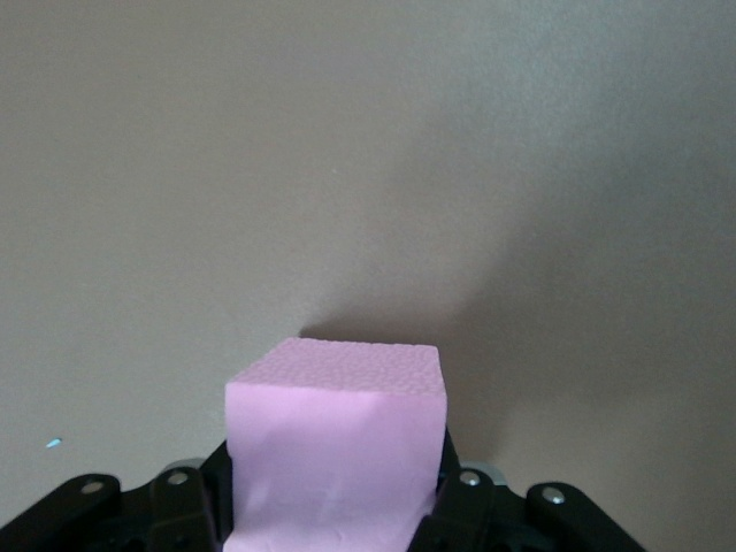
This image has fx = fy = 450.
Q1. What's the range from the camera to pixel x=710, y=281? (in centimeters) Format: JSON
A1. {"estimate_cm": 16.1}

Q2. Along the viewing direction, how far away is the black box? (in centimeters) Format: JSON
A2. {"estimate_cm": null}

